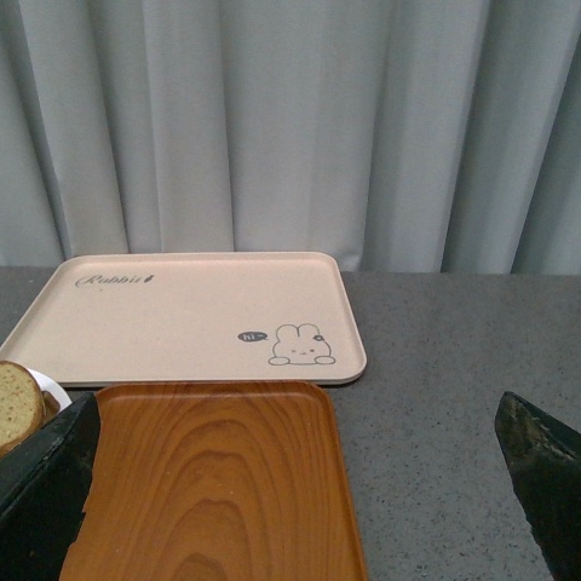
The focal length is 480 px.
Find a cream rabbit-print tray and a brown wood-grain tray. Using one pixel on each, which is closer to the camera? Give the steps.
Cream rabbit-print tray: at (111, 320), depth ≈ 55.8 cm
Brown wood-grain tray: at (219, 481), depth ≈ 36.6 cm
Compare the depths: 36.6 < 55.8
Closer: brown wood-grain tray
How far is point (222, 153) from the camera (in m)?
0.589
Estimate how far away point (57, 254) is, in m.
0.672
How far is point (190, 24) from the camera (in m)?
0.507
